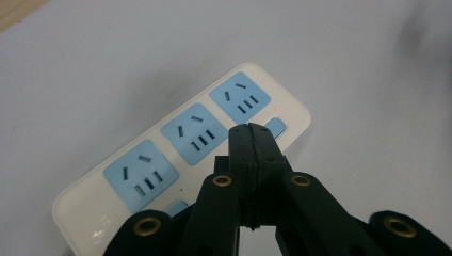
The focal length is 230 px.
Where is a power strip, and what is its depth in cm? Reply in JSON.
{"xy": [149, 177], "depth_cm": 13.9}
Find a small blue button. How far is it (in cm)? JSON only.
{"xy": [275, 125], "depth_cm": 16.1}
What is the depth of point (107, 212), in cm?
13.0
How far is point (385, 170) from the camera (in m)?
0.186
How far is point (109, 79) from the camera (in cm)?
19.9
